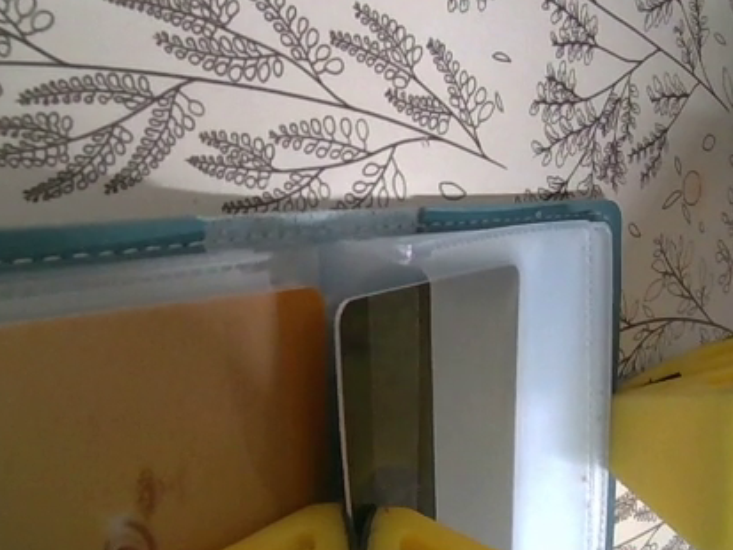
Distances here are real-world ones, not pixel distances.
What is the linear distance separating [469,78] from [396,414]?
60mm

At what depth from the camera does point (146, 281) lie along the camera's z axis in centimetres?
8.6

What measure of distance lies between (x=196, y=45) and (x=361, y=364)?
0.161 ft

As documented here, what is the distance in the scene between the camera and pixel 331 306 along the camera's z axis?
0.319 feet

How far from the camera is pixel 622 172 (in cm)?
15.7

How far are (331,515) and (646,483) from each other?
0.260 ft

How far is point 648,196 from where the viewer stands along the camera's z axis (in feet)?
0.54

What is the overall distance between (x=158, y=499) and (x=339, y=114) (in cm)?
6.1

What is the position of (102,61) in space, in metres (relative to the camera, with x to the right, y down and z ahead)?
(-0.032, -0.026, 0.083)

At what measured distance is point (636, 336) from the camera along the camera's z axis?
0.546ft

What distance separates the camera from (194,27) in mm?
90

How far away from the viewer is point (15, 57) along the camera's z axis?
3.04 inches

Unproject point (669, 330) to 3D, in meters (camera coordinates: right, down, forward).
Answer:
(0.077, 0.014, 0.176)

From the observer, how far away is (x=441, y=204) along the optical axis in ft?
0.40

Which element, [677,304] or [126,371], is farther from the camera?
[677,304]

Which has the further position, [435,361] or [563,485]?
[563,485]

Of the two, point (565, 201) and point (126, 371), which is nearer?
point (126, 371)

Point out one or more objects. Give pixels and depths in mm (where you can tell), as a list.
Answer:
- grey credit card (419, 396)
- worktop (304, 41): 101 mm
